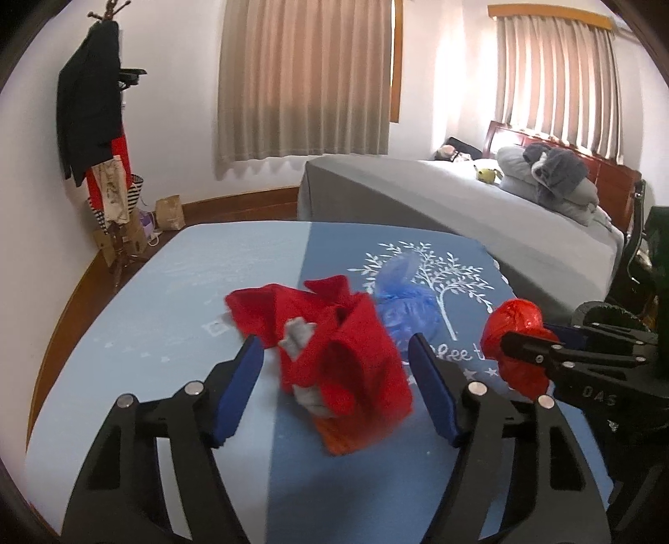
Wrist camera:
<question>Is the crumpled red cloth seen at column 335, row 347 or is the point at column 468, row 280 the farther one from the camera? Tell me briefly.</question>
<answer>The point at column 468, row 280, by depth.</answer>
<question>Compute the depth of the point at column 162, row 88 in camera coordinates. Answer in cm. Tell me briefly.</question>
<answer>118.3 centimetres from the camera.</answer>
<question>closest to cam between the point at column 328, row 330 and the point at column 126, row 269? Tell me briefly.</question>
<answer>Closer: the point at column 328, row 330</answer>
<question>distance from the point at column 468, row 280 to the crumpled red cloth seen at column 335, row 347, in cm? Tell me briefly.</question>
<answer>Around 28.3 centimetres, point to point.</answer>
